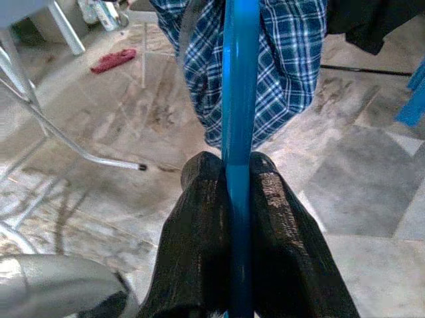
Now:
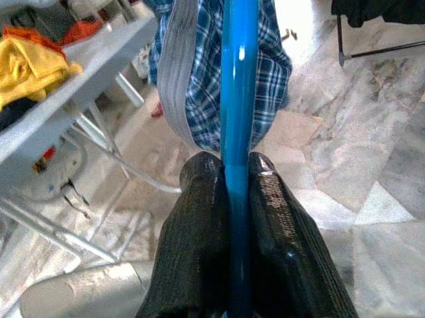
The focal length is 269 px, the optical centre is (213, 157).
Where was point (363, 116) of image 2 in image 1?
[304, 125]
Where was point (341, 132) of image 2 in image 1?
[282, 136]
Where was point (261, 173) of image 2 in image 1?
on the gripper
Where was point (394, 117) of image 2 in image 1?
[329, 133]
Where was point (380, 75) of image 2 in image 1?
[327, 90]
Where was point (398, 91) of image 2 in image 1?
[338, 109]
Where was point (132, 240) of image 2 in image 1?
[38, 207]
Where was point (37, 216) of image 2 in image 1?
out of view
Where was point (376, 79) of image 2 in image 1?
[323, 93]
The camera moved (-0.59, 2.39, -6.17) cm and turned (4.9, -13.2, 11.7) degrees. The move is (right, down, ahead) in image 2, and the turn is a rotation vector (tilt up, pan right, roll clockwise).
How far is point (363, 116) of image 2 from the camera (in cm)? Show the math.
Match in image 1: (304, 125)
Lens distortion: small
With the camera's turn undone = (304, 125) rotated by (-4.9, 13.2, -11.7) degrees = (371, 120)
Disparity in x = 371 - 363 = 8 px, too small to triangulate
Depth ~ 103.6 cm
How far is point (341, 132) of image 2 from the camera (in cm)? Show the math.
Match in image 1: (282, 136)
Lens distortion: small
With the camera's turn undone = (282, 136) rotated by (-4.9, 13.2, -11.7) degrees = (348, 137)
Disparity in x = 348 - 341 = 7 px, too small to triangulate
Depth ~ 103.4 cm
